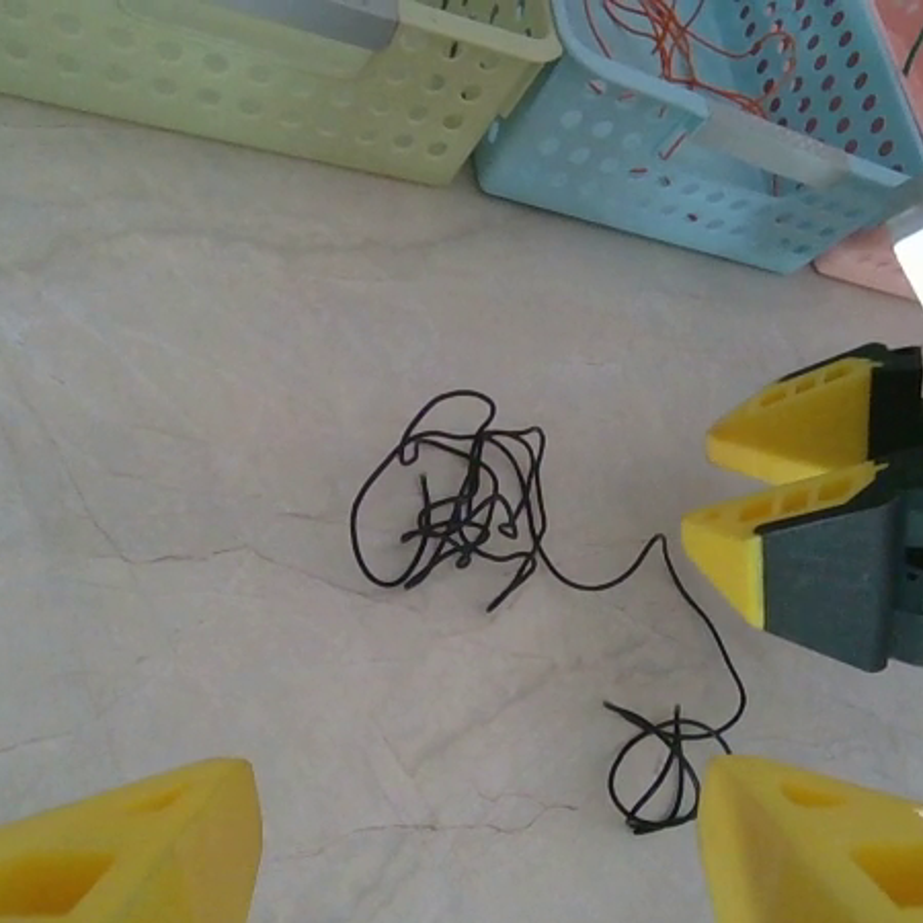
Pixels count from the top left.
Query: Assuming x increases rightward, does the pale yellow basket located at (x=193, y=66) have a larger x-coordinate than the image's centre pixel?
Result: no
Query: Which way should the pale yellow basket located at (x=193, y=66) be pushed to move it toward the middle of the photo, right or left?
Result: right
